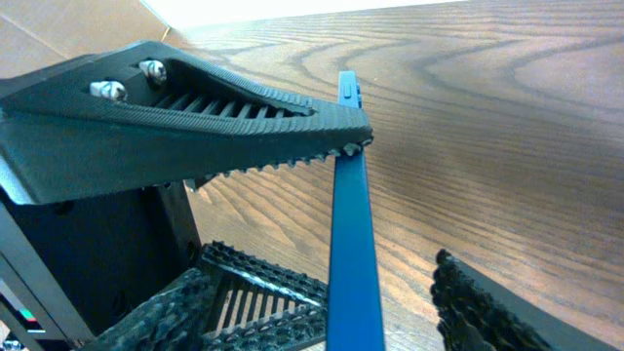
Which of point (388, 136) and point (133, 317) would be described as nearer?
point (133, 317)

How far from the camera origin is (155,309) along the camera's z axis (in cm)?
7.5

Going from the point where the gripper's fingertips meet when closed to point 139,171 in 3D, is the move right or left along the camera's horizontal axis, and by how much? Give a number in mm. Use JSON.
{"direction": "left", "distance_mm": 33}

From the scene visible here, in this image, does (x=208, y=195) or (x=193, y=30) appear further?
(x=193, y=30)

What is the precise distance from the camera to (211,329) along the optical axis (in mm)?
122

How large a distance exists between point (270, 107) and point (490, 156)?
0.859 feet

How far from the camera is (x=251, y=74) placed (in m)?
0.532

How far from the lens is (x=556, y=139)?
0.862 feet

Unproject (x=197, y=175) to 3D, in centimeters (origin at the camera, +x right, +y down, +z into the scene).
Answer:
(-2.4, 0.0, 6.7)

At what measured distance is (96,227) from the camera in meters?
0.084

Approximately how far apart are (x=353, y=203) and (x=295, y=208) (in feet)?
0.979

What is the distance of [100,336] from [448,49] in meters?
0.395

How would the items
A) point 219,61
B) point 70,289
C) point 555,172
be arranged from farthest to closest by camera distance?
point 219,61 > point 555,172 > point 70,289

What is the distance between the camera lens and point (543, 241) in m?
0.236

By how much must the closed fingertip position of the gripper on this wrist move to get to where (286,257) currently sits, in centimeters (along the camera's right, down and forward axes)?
(-2.5, 5.6, 24.7)

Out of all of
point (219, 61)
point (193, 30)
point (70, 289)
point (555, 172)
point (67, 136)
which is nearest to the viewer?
point (67, 136)

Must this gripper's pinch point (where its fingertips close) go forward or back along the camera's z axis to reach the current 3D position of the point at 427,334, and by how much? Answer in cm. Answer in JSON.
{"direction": "forward", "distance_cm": 15.2}

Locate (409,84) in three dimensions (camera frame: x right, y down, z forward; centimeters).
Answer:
(11.6, -10.3, 36.2)

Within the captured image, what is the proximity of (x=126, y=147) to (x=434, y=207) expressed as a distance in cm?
27.5

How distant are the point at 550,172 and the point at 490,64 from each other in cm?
13.0

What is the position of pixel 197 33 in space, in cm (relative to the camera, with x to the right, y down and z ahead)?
(-25.6, -32.2, 72.1)

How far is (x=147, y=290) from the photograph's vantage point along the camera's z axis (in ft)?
0.367

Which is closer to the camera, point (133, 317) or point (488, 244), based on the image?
point (133, 317)

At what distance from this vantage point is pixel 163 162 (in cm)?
6.2

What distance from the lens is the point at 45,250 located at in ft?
0.223

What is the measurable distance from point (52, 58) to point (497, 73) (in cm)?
82.3

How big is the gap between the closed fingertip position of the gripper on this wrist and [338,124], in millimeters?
51
